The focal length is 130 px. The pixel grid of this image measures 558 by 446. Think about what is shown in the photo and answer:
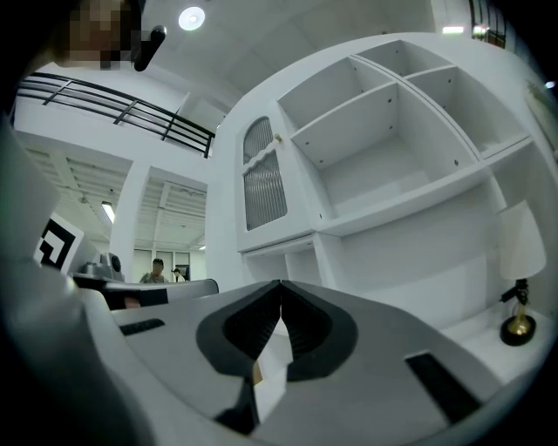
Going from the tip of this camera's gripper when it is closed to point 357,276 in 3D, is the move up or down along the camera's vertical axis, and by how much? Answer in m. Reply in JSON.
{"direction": "down", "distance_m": 0.153}

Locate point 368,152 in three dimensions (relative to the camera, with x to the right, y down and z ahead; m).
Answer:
(0.357, -0.269, 0.439)

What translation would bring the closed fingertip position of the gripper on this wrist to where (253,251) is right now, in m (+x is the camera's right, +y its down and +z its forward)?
(-0.079, 0.051, 0.314)

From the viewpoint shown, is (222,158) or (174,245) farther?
(174,245)

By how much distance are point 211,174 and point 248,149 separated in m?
1.380

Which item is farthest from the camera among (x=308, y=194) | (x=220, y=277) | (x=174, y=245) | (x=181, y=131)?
(x=174, y=245)

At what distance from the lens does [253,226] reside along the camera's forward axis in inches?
16.77

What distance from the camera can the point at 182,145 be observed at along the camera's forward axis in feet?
6.035

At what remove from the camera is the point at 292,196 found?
0.333 metres

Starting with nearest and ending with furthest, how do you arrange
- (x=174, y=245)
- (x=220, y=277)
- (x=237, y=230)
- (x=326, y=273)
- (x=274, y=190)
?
(x=326, y=273) → (x=274, y=190) → (x=237, y=230) → (x=220, y=277) → (x=174, y=245)

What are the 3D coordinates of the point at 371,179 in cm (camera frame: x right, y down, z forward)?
(34.5, -14.9, 42.4)

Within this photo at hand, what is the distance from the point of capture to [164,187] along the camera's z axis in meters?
1.606

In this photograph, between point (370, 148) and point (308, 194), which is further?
point (370, 148)

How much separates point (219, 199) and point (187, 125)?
212.0cm

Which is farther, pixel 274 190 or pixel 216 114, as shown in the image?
pixel 216 114

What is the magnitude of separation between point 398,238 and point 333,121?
17.03 inches

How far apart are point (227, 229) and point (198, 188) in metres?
1.141

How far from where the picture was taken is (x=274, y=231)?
0.354 m

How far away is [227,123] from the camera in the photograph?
1.689 metres

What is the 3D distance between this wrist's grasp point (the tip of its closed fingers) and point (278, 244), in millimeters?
254

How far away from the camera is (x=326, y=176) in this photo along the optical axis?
54.3cm

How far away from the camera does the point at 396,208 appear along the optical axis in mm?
232

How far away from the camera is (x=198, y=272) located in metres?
5.603

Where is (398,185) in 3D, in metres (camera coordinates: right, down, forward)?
(0.413, -0.118, 0.362)

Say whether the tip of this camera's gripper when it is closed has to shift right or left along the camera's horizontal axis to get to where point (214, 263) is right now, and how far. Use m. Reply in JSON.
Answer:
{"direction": "left", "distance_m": 0.611}

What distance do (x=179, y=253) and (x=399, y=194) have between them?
297.77 inches

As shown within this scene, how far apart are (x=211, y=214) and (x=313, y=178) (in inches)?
50.69
